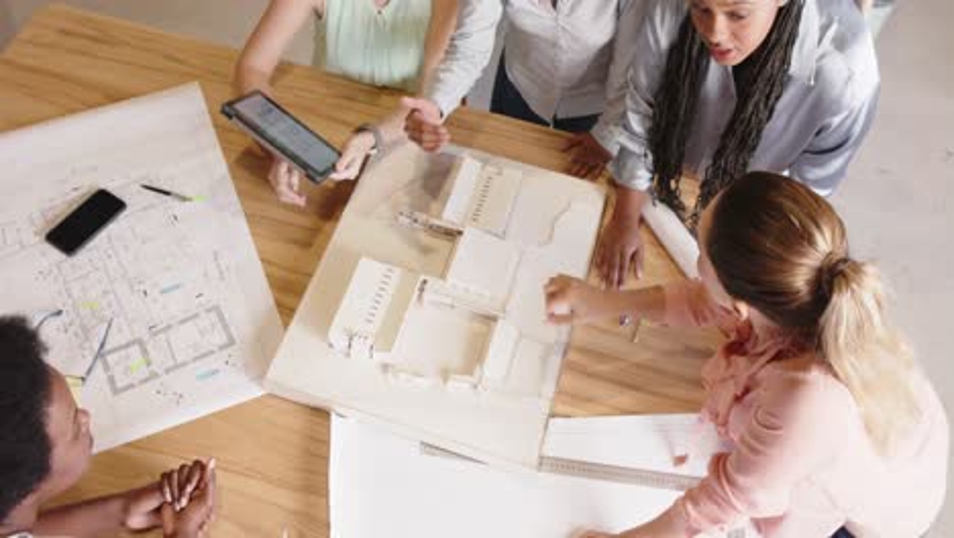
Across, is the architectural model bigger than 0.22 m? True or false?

true

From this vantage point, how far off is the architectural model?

about 2.42 m

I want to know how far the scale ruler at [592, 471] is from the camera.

about 2.32 m

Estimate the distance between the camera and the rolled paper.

about 2.59 m

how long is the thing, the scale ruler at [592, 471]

about 0.53 m

